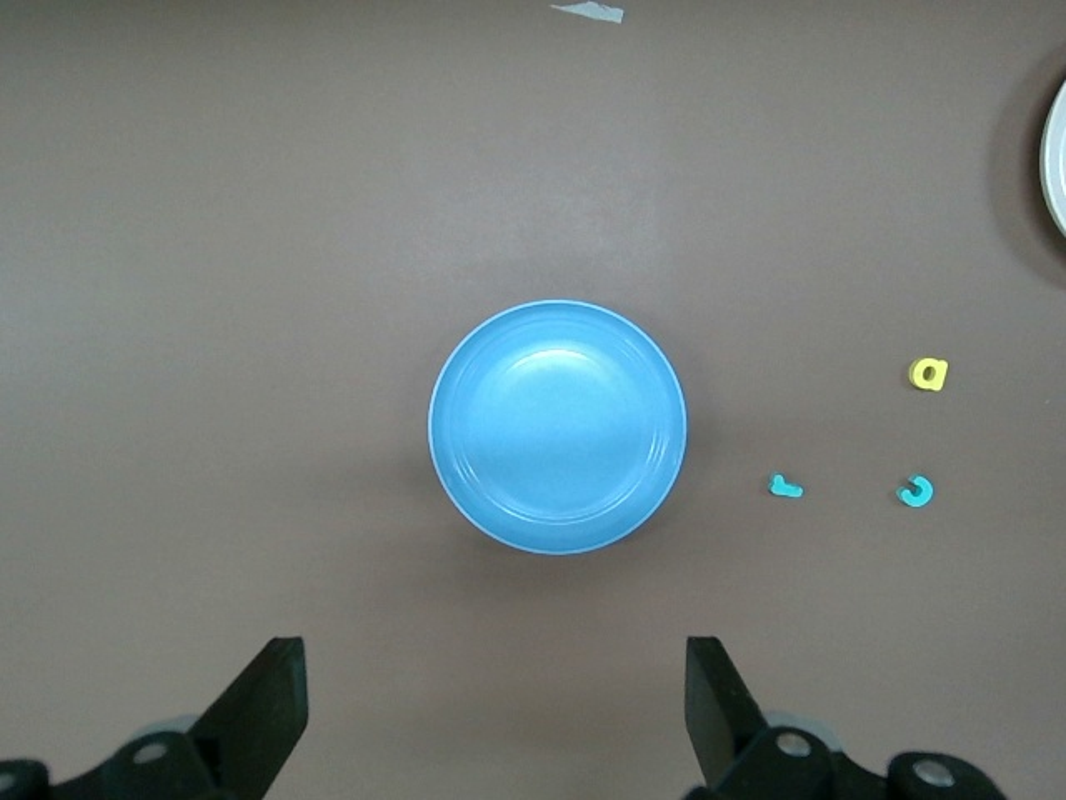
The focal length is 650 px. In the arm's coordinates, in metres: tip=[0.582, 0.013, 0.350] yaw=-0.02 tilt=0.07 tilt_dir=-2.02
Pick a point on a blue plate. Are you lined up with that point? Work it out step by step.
Blue plate: pixel (557, 407)
Going straight down, the gripper lands at: (538, 418)
Error right in the image ≈ 0.015 m
Error up in the image ≈ 0.008 m
Image right, in the arm's axes = (cos(yaw), sin(yaw)) = (cos(-0.02), sin(-0.02)) = (1.000, -0.020)
Image up, in the arm's axes = (-sin(yaw), cos(yaw)) = (0.020, 1.000)
Move = error right × image right + error up × image up = 0.015 × (1.000, -0.020) + 0.008 × (0.020, 1.000) = (0.015, 0.008) m
Target = tip + move = (0.582, 0.013) + (0.015, 0.008) = (0.597, 0.021) m
Distance to move = √(0.015² + 0.008²) = 0.017 m
Lined up (within 0.02 m)? 0.017 < 0.02, so yes
